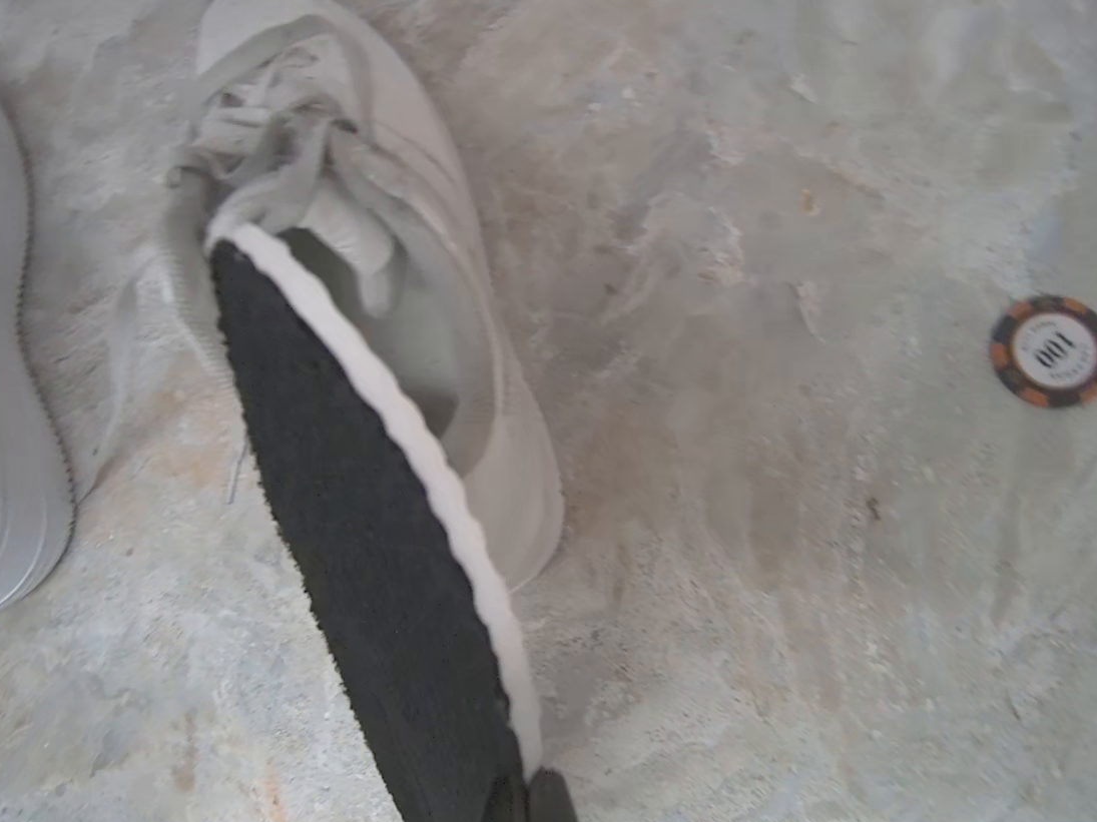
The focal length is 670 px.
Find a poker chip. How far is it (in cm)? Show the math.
Location: (1057, 352)
Opposite edges: (1022, 399), (1084, 305)
Span in pixels = sqrt((1084 - 1022)^2 + (399 - 305)^2) = 113 px
Physical span: about 4.1 cm
Distance = focal length * physical span / span in pixels = 670 * 4.1 / 113 = 24.3 cm
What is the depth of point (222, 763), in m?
0.28
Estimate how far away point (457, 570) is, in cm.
9.0
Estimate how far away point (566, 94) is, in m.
0.32
